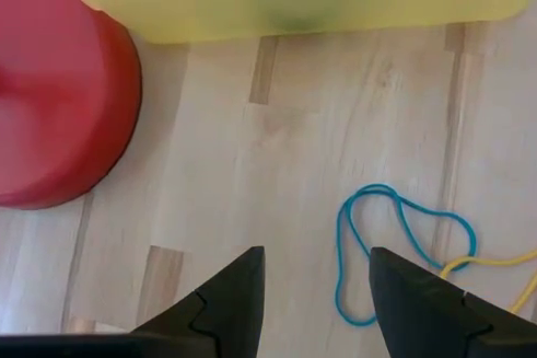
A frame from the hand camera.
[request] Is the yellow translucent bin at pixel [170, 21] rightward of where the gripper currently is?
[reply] no
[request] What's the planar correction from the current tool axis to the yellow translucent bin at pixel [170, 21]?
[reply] left by 74 millimetres, up by 82 millimetres
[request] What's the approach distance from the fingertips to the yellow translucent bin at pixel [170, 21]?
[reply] around 118 millimetres
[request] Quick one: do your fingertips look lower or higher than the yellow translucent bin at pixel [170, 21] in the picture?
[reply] lower
